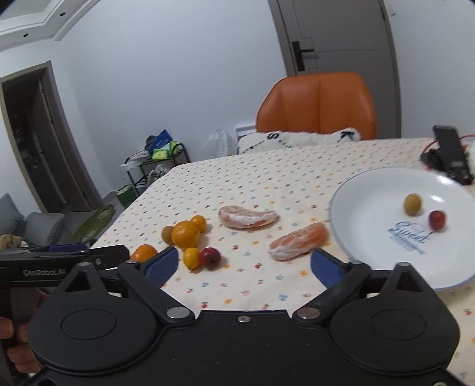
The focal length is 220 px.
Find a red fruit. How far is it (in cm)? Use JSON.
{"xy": [210, 257], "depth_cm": 24.6}
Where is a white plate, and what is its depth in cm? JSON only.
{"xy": [370, 224], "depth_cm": 23.7}
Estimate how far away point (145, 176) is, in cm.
222.6
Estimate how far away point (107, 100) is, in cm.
185.8
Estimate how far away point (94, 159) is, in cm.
231.1
